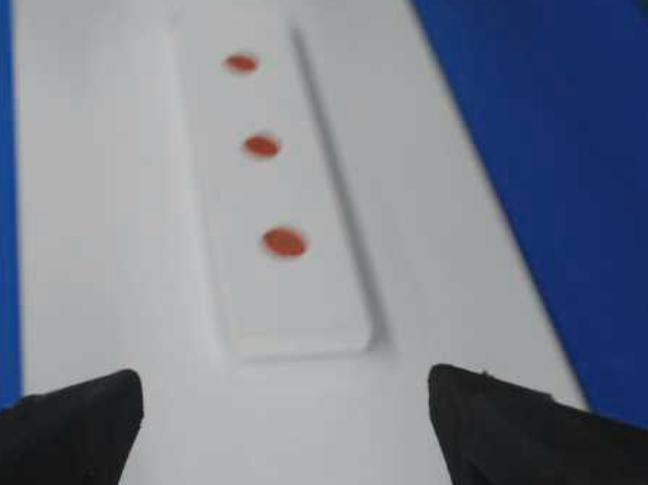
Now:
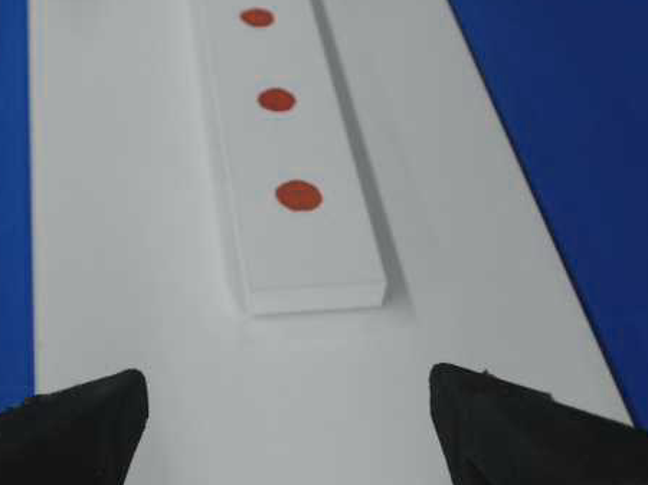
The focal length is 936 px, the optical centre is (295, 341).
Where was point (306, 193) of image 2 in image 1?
[292, 239]
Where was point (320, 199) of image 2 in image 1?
[307, 245]
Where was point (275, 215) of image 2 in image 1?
[261, 260]
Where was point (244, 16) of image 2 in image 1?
[229, 62]
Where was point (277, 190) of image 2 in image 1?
[263, 236]
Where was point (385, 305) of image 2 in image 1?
[370, 352]
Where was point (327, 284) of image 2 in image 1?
[313, 331]
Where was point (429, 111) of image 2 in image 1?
[412, 156]
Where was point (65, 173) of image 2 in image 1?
[51, 215]
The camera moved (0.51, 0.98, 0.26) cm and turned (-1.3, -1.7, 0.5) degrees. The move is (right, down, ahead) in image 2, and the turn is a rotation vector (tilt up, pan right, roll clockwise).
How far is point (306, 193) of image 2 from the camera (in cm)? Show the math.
Same point in image 1: (292, 239)
Lens distortion: small
Without the rotation = (292, 239) rotated by (1.3, 1.7, -0.5) degrees = (319, 217)
Shift in y = 217 − 193 = 24 px
Pixels from centre = 217 − 341 = -124 px
Depth = (focal length × move down − pixels from centre × move ahead) ÷ shift = (936 × 0.98 − (-124) × 0.26) ÷ 24 = (917.28 − (-32.24)) ÷ 24 = 949.52 ÷ 24 = 39.6 cm
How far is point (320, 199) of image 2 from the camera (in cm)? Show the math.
Same point in image 1: (307, 245)
Lens distortion: small
Without the rotation = (307, 245) rotated by (1.3, 1.7, -0.5) degrees = (334, 223)
Shift in y = 223 − 199 = 24 px
Pixels from centre = 223 − 341 = -118 px
Depth = (focal length × move down − pixels from centre × move ahead) ÷ shift = (936 × 0.98 − (-118) × 0.26) ÷ 24 = (917.28 − (-30.68)) ÷ 24 = 947.96 ÷ 24 = 39.5 cm
